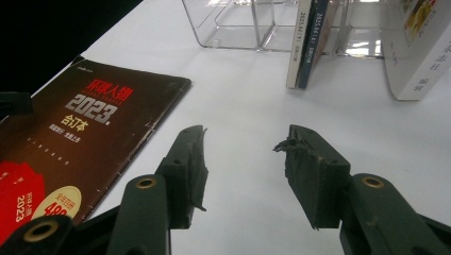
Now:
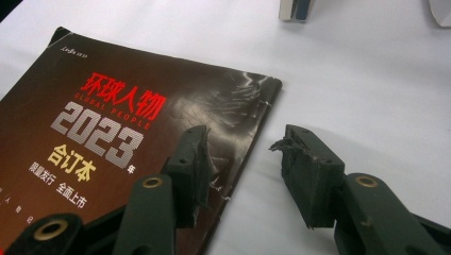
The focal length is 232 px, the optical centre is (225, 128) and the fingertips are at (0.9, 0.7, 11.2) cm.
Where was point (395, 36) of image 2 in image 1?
[368, 104]
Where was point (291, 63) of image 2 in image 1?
[295, 118]
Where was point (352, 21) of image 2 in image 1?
[339, 91]
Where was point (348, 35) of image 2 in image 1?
[336, 101]
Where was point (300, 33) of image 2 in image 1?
[301, 97]
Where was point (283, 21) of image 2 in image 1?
[289, 88]
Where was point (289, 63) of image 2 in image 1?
[294, 118]
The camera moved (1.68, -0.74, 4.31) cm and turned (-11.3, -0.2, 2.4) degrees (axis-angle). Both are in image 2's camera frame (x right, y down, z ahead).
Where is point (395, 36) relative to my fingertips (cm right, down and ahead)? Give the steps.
Match in image 1: (368, 104)
Lens distortion: small
With the camera's turn undone = (368, 104) rotated by (11.3, 0.2, -2.4) degrees = (373, 50)
Parallax in x = 373 − 395 = -22 px
Pixels from centre = 373 − 225 = 148 px
Depth = (focal length × move right − pixels from centre × move ahead) / parallax = (232 × 1.68 − 148 × 4.31) / (-22) = (389.76 − 637.88) / (-22) = -248.12 / (-22) = 11.3 cm
Right of the camera = (x − centre x) × depth / focal length = (395 − 225) × 11.3 / 232 = 8.3 cm
Down from the camera = (y − centre y) × depth / focal length = (36 − 128) × 11.3 / 232 = -4.5 cm
Offset = (right, down, depth) − fingertips = (8.3, -4.5, 11.3) − (0.9, 0.7, 11.2) = (7.4, -5.2, 0.1) cm
Is that point where the fingertips would close? no
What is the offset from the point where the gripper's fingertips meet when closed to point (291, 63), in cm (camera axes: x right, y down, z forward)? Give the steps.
Match in image 1: (295, 118)
Lens distortion: small
With the camera's turn undone = (295, 118) rotated by (11.3, 0.2, -2.4) degrees = (297, 68)
Parallax in x = 297 − 291 = 6 px, too small to triangulate
Depth by eye ≈ 13.2 cm
Right of the camera = (x − centre x) × depth / focal length = (291 − 225) × 13.2 / 232 = 3.8 cm
Down from the camera = (y − centre y) × depth / focal length = (63 − 128) × 13.2 / 232 = -3.7 cm
Offset = (right, down, depth) − fingertips = (3.8, -3.7, 13.2) − (0.9, 0.7, 11.2) = (2.9, -4.4, 2.0) cm
Is that point where the fingertips would close? no
